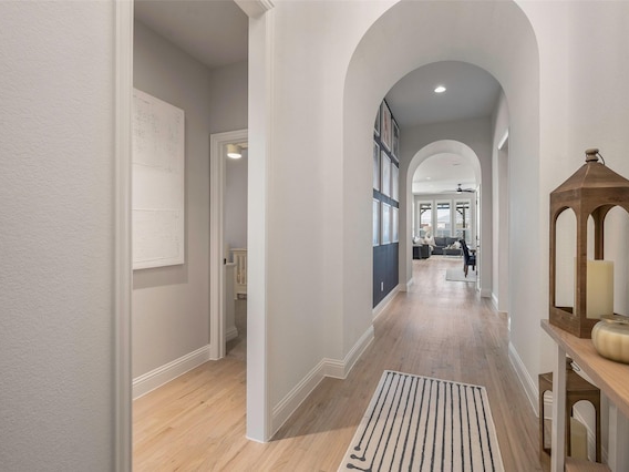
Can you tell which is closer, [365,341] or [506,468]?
[506,468]

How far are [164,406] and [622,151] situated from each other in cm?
279

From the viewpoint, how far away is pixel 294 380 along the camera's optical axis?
2.09 m

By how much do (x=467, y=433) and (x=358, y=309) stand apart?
4.28 feet

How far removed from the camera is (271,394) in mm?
1811

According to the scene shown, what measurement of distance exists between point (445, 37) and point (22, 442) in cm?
330

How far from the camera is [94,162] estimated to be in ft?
2.90

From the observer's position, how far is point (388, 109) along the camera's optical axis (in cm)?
491

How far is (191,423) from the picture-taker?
1.94 meters

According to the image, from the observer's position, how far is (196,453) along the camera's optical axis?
1672 millimetres

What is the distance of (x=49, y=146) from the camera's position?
0.78 m

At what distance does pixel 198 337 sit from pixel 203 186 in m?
1.32

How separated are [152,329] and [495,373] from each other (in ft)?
8.66

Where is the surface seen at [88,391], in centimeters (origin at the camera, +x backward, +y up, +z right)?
(-87, -41, -60)

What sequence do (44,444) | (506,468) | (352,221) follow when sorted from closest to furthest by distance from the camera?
(44,444)
(506,468)
(352,221)

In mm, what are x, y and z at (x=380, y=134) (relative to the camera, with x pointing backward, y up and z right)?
(-4370, 1330, 862)

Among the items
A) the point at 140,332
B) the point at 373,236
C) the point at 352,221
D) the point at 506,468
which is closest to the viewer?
the point at 506,468

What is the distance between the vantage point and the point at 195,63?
9.33 ft

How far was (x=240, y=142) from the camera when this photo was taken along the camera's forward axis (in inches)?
114

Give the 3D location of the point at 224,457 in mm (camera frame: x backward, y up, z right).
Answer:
(-1646, -1092, -447)

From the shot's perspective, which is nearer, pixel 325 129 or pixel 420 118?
pixel 325 129

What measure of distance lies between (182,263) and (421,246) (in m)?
11.6

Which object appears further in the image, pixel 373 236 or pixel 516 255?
pixel 373 236
